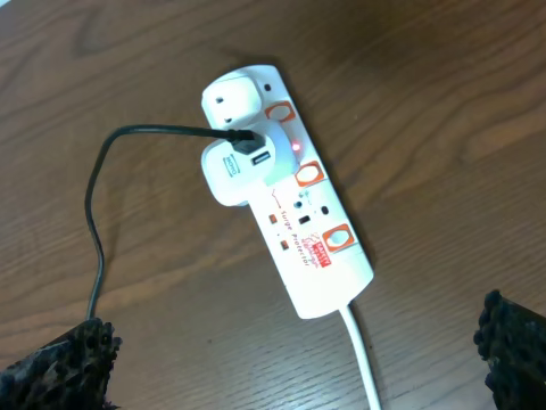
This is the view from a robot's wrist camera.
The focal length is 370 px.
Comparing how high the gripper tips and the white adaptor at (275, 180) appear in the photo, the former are lower.
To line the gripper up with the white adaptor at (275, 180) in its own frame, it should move 0.5cm to the left and 2.3cm down.
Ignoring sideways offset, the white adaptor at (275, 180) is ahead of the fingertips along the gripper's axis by 17.4cm.
